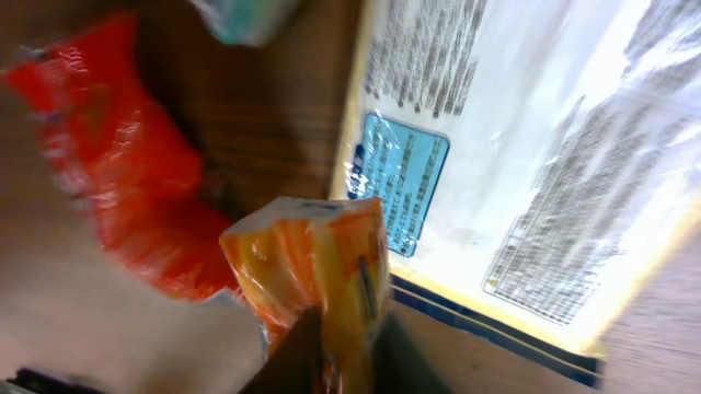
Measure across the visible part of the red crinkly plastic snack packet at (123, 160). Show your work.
Actual size ≈ 12.9 cm
Edge pixels: (68, 42), (188, 299)
Size in pixels = √((188 − 68)² + (299 − 42)²) = 284 px
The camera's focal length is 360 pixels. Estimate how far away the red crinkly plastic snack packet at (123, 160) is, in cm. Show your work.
Depth = focal length × actual size / size in pixels = 360 × 12.9 / 284 = 16.4 cm
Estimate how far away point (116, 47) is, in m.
0.16
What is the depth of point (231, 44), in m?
0.16
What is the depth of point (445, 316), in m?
0.19
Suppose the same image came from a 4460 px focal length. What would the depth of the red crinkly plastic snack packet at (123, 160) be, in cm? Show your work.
Depth = focal length × actual size / size in pixels = 4460 × 12.9 / 284 = 202.6 cm
